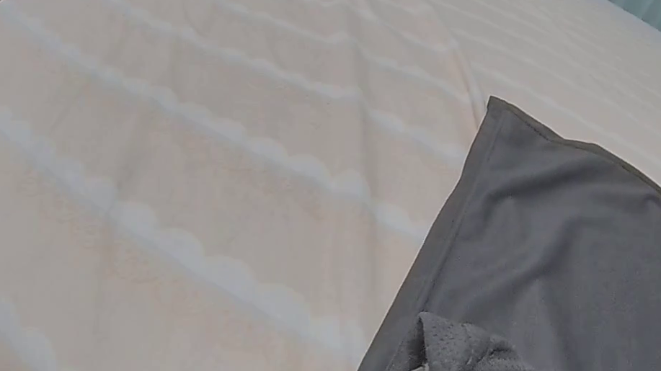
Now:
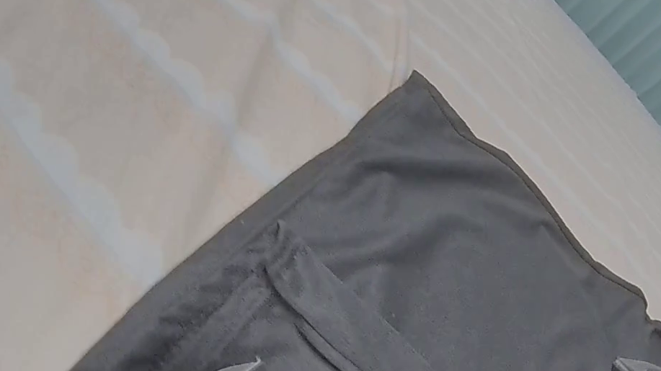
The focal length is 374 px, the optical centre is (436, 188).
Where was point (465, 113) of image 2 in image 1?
[545, 119]
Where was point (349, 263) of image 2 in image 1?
[513, 284]
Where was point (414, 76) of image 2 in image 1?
[492, 101]
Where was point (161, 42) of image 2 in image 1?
[275, 144]
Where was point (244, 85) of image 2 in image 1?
[362, 159]
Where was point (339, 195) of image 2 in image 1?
[480, 230]
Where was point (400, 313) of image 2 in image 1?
[566, 316]
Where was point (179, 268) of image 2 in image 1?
[378, 336]
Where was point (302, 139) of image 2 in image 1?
[428, 191]
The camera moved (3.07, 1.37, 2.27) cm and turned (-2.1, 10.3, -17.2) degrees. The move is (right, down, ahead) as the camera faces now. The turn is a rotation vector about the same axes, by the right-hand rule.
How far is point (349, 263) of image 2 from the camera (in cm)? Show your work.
Match in image 1: (513, 284)
Lens distortion: small
Without the rotation = (513, 284) rotated by (2.1, -10.3, 17.2) degrees = (416, 277)
Parallax in x = 416 - 349 = 67 px
Pixels from centre = 416 - 436 = -20 px
Depth = (focal length * move right - pixels from centre * move ahead) / parallax = (374 * 3.07 - (-20) * 2.27) / 67 = (1148.18 - (-45.4)) / 67 = 1193.58 / 67 = 17.8 cm
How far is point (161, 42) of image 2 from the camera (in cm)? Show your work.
Match in image 1: (275, 144)
Lens distortion: too large to triangulate
Estimated depth: about 16.7 cm
